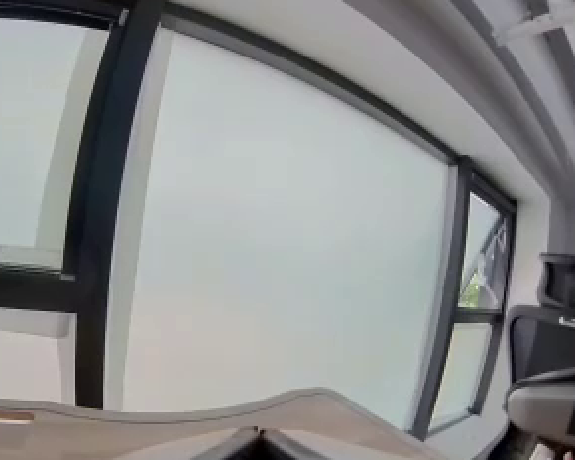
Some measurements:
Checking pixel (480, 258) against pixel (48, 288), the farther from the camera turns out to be pixel (480, 258).
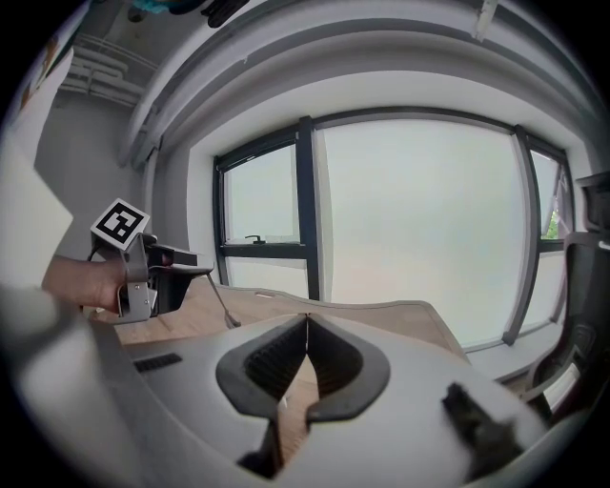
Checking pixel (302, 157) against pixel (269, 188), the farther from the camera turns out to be pixel (269, 188).
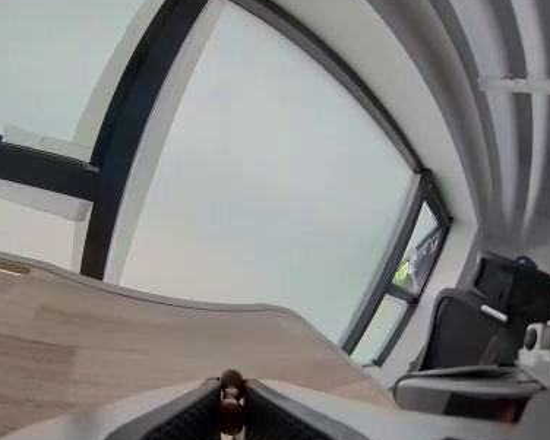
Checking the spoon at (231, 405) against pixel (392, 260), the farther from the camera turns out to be pixel (392, 260).
